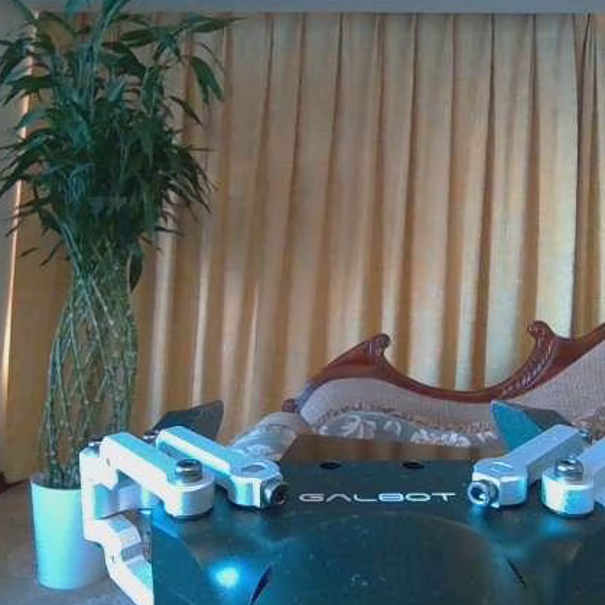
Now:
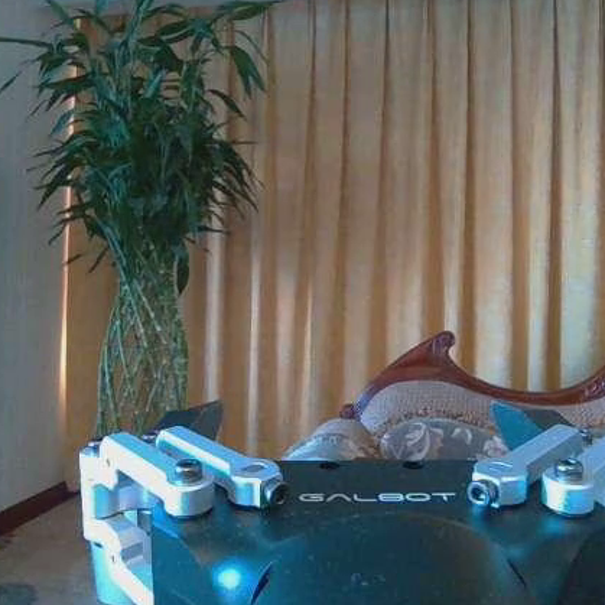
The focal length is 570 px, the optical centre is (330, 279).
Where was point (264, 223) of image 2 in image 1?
[216, 225]
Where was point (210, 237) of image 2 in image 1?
[162, 237]
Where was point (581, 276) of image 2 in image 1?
[505, 288]
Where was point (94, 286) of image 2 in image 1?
[44, 279]
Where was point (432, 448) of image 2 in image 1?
[364, 438]
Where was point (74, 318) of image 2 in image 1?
[20, 309]
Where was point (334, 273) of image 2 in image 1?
[280, 276]
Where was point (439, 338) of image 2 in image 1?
[376, 340]
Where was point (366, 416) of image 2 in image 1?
[305, 410]
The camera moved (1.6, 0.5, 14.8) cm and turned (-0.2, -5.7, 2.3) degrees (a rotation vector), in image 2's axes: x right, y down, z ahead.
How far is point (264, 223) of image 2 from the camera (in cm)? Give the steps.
In image 1: (216, 225)
Lens distortion: small
Corrected for the turn = (216, 225) rotated by (0.2, 5.7, -2.3) degrees = (272, 227)
Shift in x = 272 - 264 = 8 px, too small to triangulate
Depth by eye ≈ 258.6 cm
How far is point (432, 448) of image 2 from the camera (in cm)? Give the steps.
In image 1: (364, 438)
Lens distortion: small
Corrected for the turn = (364, 438) rotated by (0.2, 5.7, -2.3) degrees = (428, 435)
Shift in y = 435 - 448 = -13 px
Pixels from centre = 435 - 279 = 156 px
Depth = (focal length * move down - pixels from centre * move ahead) / shift = (570 * 0.5 - 156 * 14.8) / (-13) = (285 - 2308.8) / (-13) = -2023.8 / (-13) = 155.7 cm
